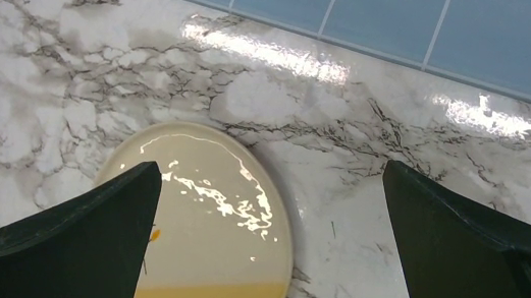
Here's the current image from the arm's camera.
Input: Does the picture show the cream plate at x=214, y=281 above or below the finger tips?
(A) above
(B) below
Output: B
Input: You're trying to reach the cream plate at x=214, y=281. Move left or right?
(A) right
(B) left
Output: B
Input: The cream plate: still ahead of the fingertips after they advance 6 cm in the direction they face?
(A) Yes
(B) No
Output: B
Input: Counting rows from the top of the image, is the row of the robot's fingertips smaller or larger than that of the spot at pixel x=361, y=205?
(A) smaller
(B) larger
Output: A
